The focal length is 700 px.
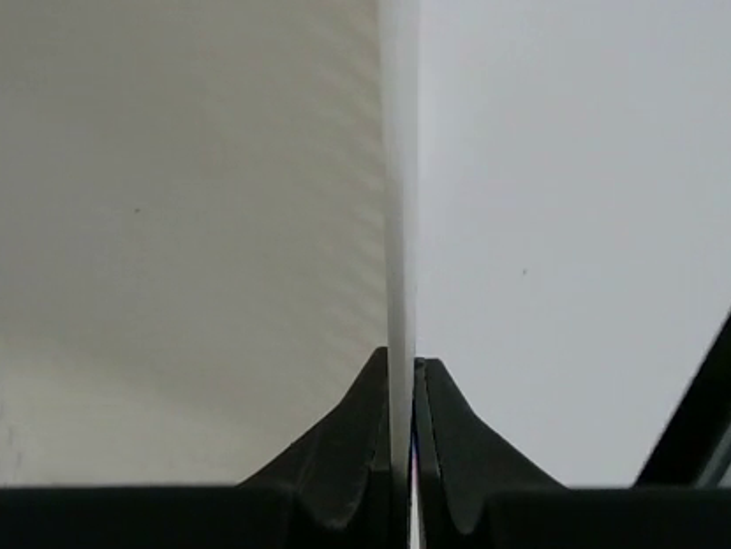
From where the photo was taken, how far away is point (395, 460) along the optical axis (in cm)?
8.9

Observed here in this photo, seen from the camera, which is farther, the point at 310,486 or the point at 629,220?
the point at 629,220

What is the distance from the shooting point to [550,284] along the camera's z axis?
0.385m

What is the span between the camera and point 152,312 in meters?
0.276

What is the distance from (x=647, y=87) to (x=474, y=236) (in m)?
0.124

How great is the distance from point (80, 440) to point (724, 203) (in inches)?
14.79

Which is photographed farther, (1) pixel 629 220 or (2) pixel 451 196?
(1) pixel 629 220

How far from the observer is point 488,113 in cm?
33.0

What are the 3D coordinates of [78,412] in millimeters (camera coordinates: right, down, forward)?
(-112, 54, 280)

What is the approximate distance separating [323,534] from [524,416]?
0.397 m

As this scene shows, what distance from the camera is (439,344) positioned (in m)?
0.374

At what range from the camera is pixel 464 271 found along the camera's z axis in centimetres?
36.0

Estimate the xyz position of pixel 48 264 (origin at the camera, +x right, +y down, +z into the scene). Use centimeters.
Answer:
(-11.5, -0.4, 25.9)

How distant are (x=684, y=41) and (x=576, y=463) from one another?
0.272m

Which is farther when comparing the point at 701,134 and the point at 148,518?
the point at 701,134

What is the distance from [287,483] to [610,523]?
5.3cm

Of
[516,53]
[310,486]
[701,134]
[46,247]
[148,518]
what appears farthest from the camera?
[701,134]

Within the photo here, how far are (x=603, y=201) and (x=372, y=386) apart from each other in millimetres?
294

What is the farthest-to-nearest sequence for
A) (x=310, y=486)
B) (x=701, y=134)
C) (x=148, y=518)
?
(x=701, y=134)
(x=310, y=486)
(x=148, y=518)

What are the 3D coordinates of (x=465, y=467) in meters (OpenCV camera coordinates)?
(0.012, 0.023, 0.084)

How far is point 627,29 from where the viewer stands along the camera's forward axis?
34.0 cm

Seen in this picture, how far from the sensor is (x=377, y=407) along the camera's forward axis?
107 millimetres

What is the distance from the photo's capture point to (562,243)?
37.7cm
